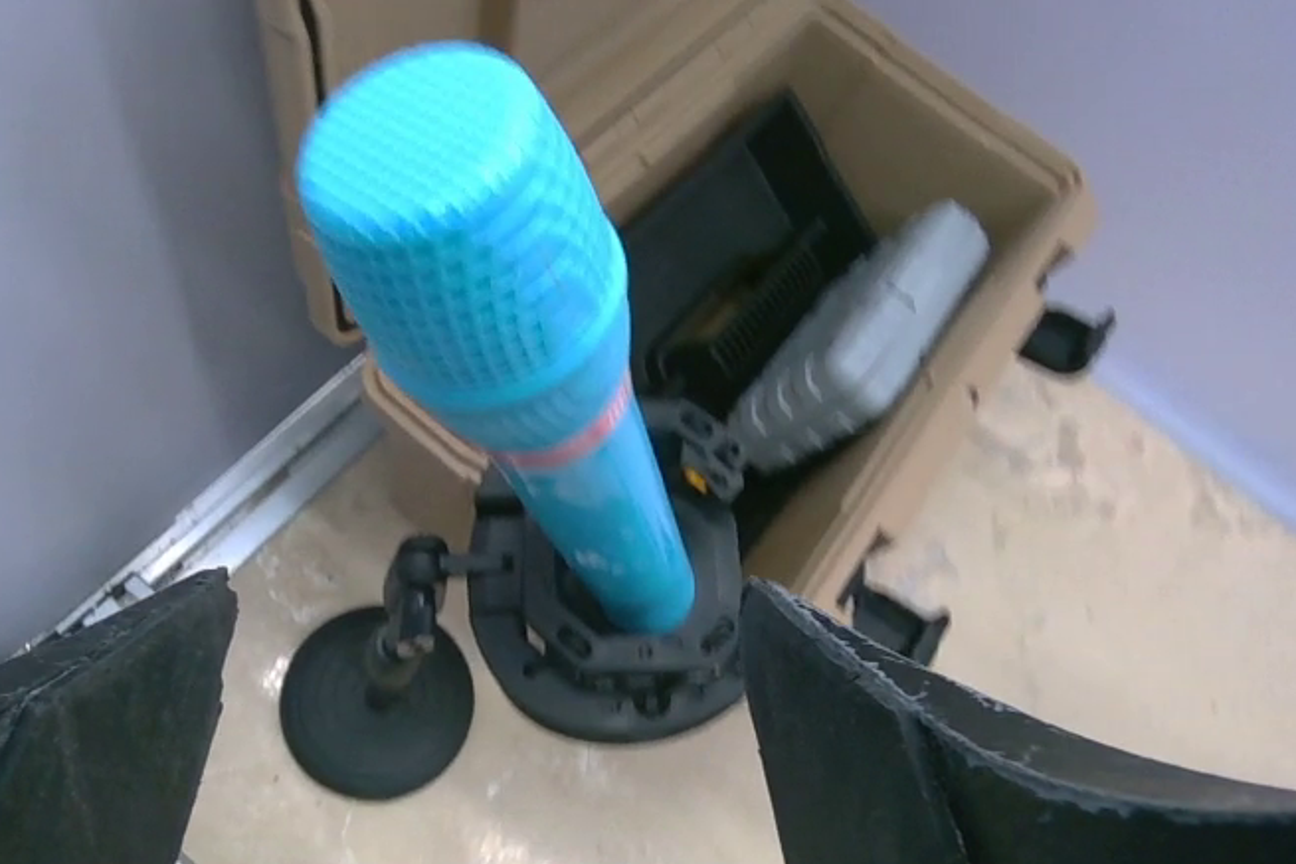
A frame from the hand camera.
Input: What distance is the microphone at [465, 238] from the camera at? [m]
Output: 0.107 m
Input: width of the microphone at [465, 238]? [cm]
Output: 3.7 cm
